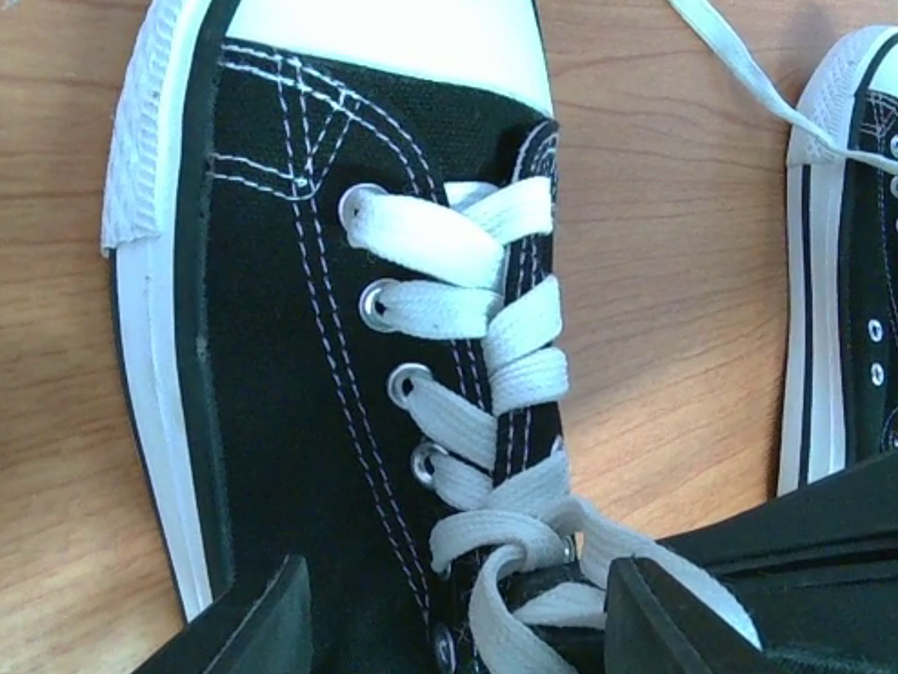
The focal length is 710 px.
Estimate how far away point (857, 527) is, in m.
0.102
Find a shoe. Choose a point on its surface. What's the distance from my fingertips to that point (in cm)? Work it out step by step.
Where the fingertips would meet: at (460, 601), depth ~ 9.5 cm
Shoe: at (329, 213), depth ~ 12.2 cm
Forward = object depth - fingertip depth = 12.2 - 9.5 = 2.7 cm
Right of the fingertips ~ -2.2 cm
Down from the fingertips ~ -5.7 cm
Total distance = sqrt(forward**2 + right**2 + down**2) = sqrt(2.7**2 + (-2.2)**2 + (-5.7)**2) = 6.7 cm
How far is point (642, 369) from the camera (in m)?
0.235
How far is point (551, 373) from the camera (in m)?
0.125
